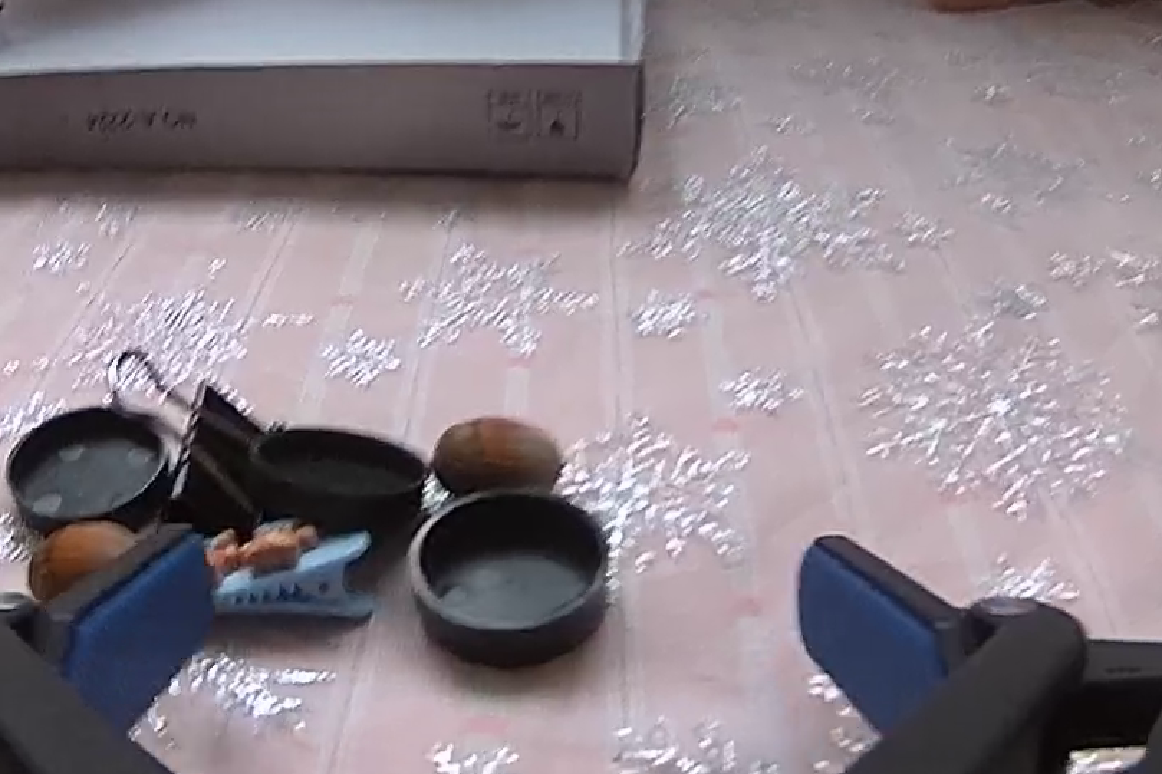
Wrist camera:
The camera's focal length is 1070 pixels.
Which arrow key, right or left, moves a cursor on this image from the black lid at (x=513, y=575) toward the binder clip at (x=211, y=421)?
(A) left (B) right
A
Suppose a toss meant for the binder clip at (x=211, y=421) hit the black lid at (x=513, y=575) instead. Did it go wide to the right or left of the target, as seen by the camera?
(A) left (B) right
B
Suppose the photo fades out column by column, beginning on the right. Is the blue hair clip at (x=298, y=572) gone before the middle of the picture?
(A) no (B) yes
A
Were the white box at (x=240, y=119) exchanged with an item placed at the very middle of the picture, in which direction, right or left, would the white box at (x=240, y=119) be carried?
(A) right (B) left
A
